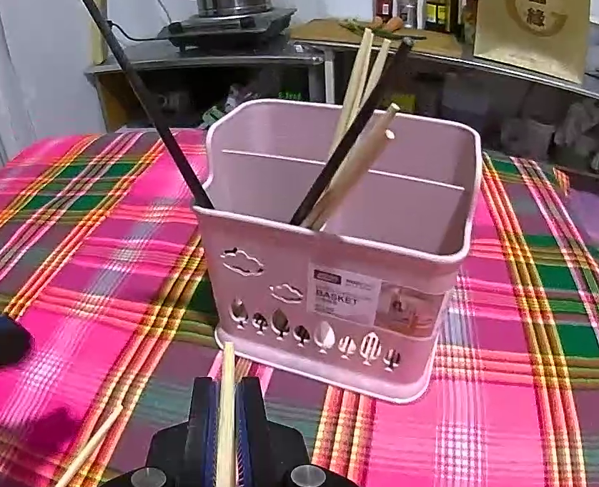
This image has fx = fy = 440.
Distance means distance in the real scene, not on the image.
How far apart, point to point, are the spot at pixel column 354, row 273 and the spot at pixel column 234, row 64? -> about 1015 mm
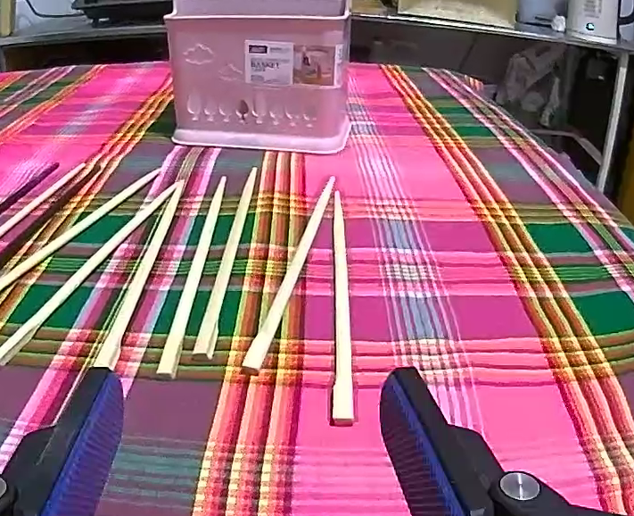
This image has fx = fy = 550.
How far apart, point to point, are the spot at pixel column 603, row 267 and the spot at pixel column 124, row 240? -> about 284 mm
